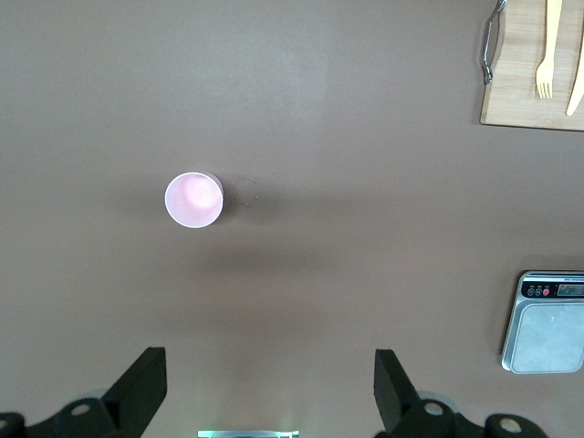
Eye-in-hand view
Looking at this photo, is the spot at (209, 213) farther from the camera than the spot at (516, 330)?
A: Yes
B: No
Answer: B: No
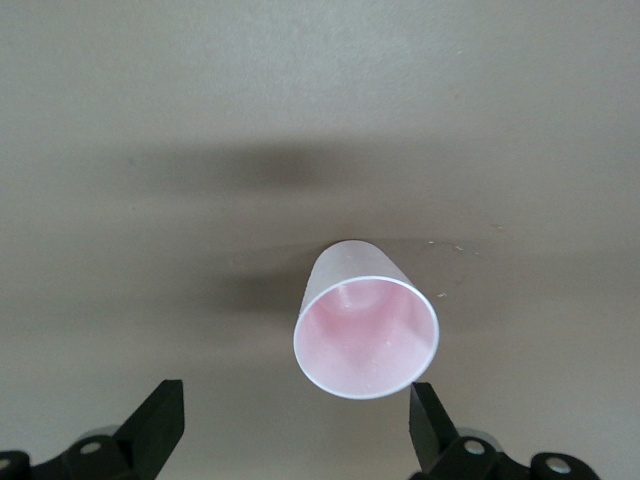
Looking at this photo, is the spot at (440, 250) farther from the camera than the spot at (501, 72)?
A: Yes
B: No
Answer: A: Yes
